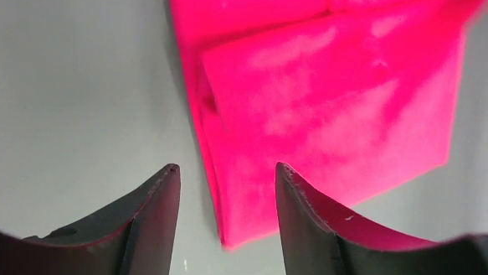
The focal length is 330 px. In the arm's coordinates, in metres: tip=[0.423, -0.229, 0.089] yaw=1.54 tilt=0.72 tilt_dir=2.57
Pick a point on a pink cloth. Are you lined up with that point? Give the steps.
Pink cloth: pixel (319, 34)
Where the gripper would land if it went straight down: (183, 133)
Gap right in the picture ≈ 0.084 m
Gap up in the picture ≈ 0.062 m
Picture right, in the arm's axes = (cos(yaw), sin(yaw)) = (cos(1.54), sin(1.54)) = (0.031, 1.000)
Picture up, in the arm's axes = (-sin(yaw), cos(yaw)) = (-1.000, 0.031)
Move = gap right × picture right + gap up × picture up = 0.084 × (0.031, 1.000) + 0.062 × (-1.000, 0.031) = (-0.059, 0.086) m
Goal = tip + move = (0.423, -0.229) + (-0.059, 0.086) = (0.364, -0.143) m
Distance to move = √((-0.059)² + 0.086²) = 0.104 m
Lined up (within 0.02 m)? 0.104 ≥ 0.02, so no
